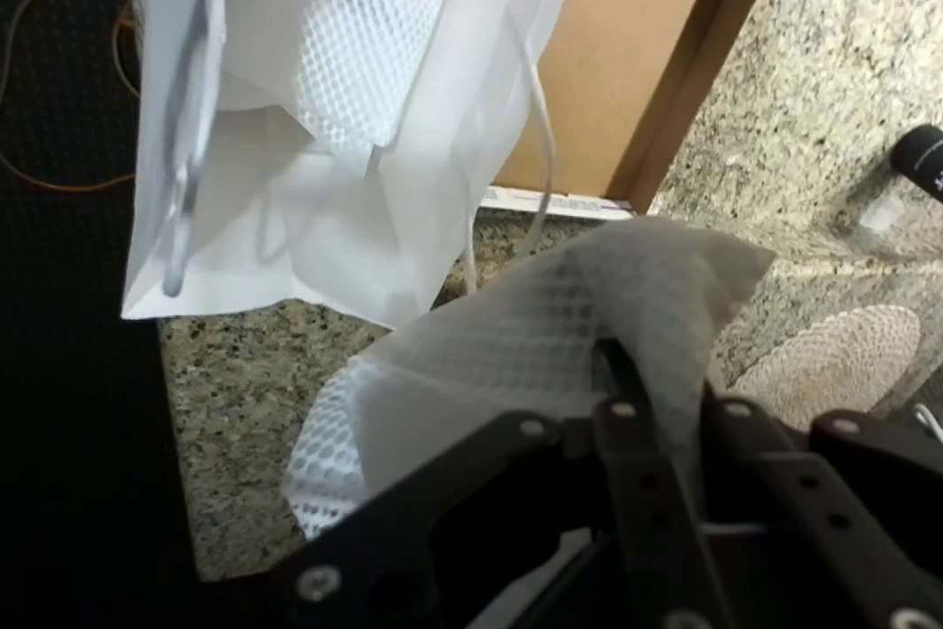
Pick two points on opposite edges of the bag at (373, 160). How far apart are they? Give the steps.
Actual size ≈ 16.0 cm
Endpoints: (136, 152), (502, 165)
Apparent size = √((502 - 136)² + (165 - 152)²) = 366 px
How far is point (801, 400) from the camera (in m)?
1.02
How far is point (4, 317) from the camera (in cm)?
131.0
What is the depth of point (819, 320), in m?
0.89
